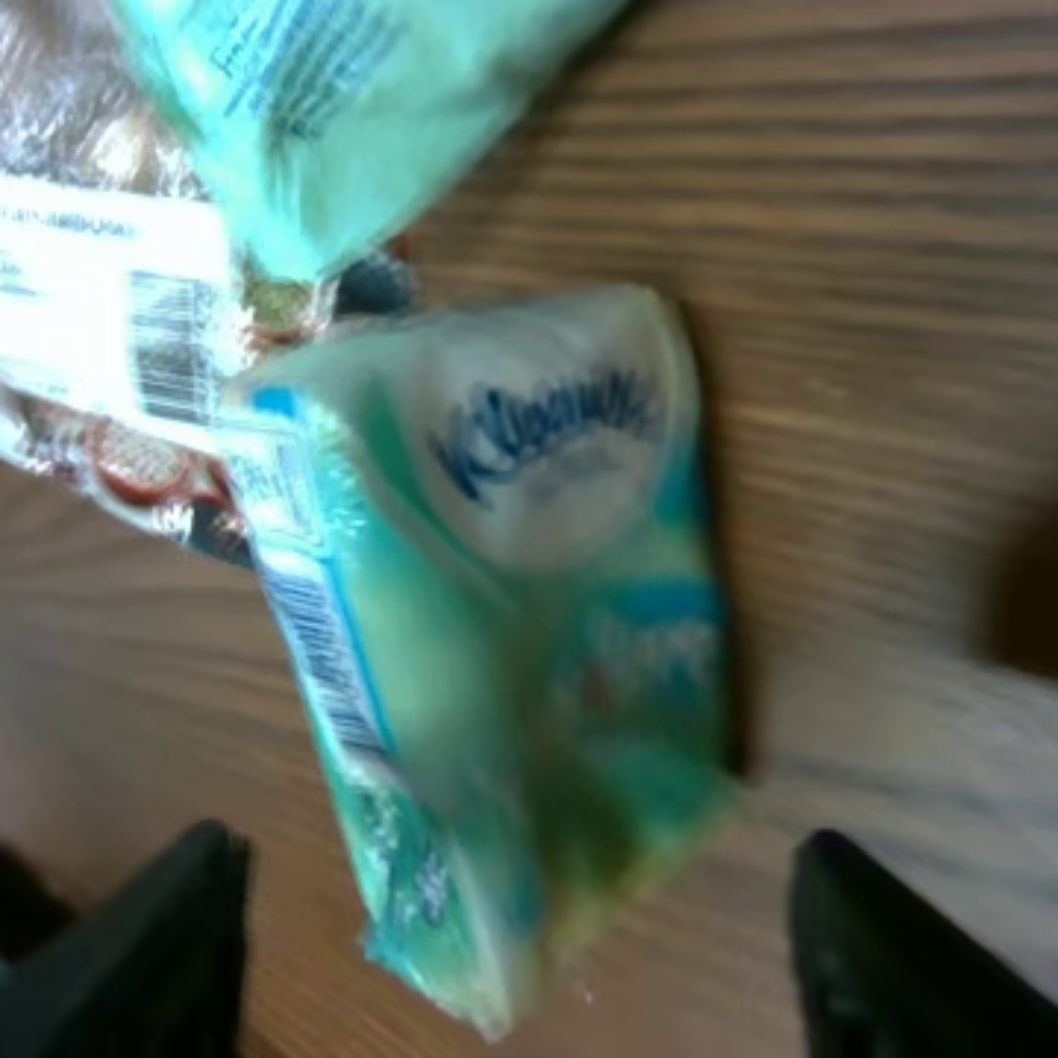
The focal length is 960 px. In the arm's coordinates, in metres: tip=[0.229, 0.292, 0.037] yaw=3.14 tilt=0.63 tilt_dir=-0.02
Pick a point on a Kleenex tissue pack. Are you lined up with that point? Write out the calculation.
Kleenex tissue pack: at (527, 636)
Going straight down, the gripper lands at: (677, 741)
Error right in the picture ≈ -0.010 m
Error up in the picture ≈ 0.019 m
Picture right, in the arm's axes = (cos(yaw), sin(yaw)) = (cos(3.14), sin(3.14)) = (-1.000, 0.002)
Picture up, in the arm's axes = (-sin(yaw), cos(yaw)) = (-0.002, -1.000)
Move = error right × picture right + error up × picture up = -0.010 × (-1.000, 0.002) + 0.019 × (-0.002, -1.000) = (0.010, -0.019) m
Goal = tip + move = (0.229, 0.292) + (0.010, -0.019) = (0.239, 0.273) m
Distance to move = √(0.010² + (-0.019)²) = 0.021 m
Lined up (within 0.02 m)? 0.021 ≥ 0.02, so no
